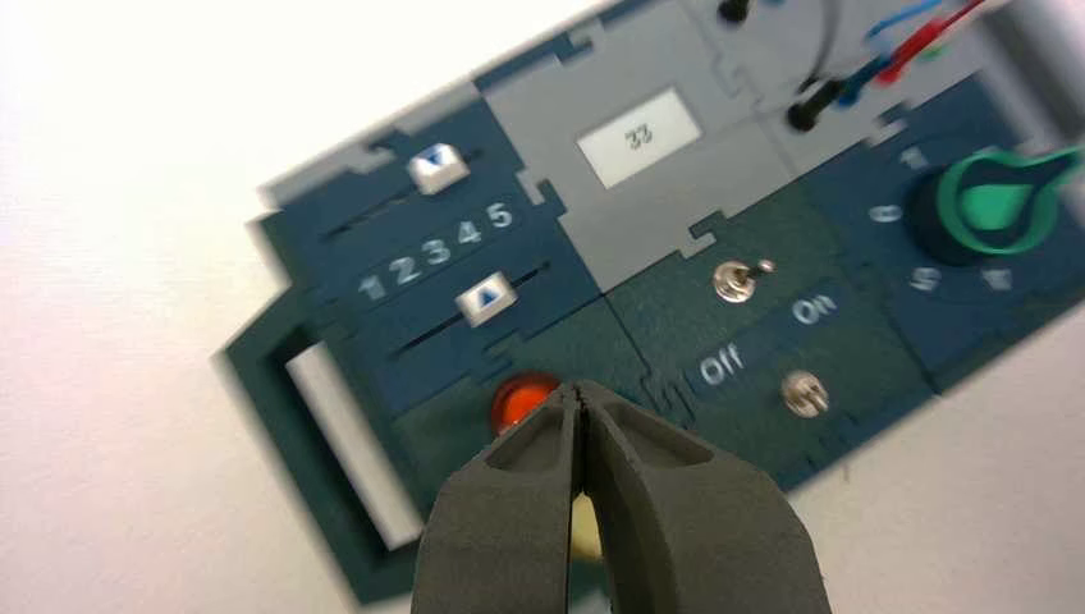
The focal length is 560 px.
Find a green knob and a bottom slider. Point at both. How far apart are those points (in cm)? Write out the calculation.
Green knob: at (993, 206), depth ≈ 21.6 cm
Bottom slider: at (488, 296), depth ≈ 22.1 cm
Offset across the image ≈ 20.3 cm
Depth offset = 22.1 − 21.6 = 0.5 cm
Total distance = √(offset across the image² + depth offset²) = √(20.3² + 0.5²) = 20.3 cm
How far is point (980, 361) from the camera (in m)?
0.231
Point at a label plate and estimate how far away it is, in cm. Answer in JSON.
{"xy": [637, 136], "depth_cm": 23.7}
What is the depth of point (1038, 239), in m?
0.215
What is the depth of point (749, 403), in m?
0.225
